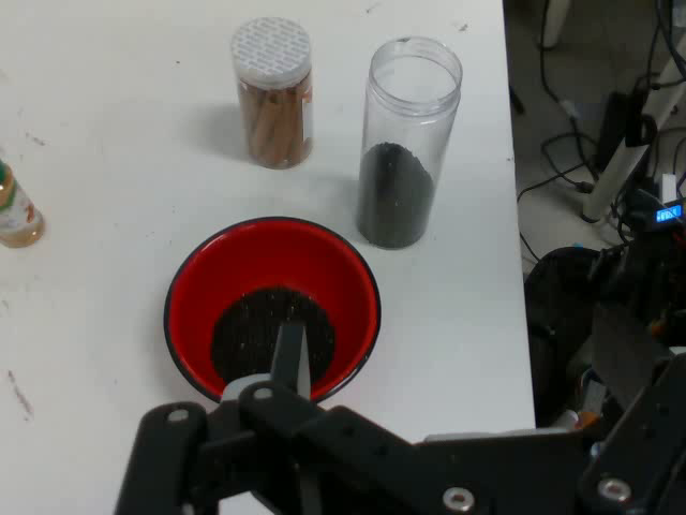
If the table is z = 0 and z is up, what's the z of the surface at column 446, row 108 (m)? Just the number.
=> 0.165
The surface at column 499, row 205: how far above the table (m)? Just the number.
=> 0.000
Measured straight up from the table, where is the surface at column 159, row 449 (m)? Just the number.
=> 0.362
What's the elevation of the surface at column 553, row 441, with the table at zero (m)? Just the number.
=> 0.366
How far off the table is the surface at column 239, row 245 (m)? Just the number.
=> 0.048
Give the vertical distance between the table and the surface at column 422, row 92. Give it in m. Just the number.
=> 0.167
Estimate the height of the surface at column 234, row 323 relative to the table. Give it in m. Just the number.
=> 0.016
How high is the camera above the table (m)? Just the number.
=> 0.481
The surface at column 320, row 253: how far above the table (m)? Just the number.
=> 0.042
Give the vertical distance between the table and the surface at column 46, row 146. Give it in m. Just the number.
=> 0.000
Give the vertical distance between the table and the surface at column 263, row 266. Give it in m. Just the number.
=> 0.023
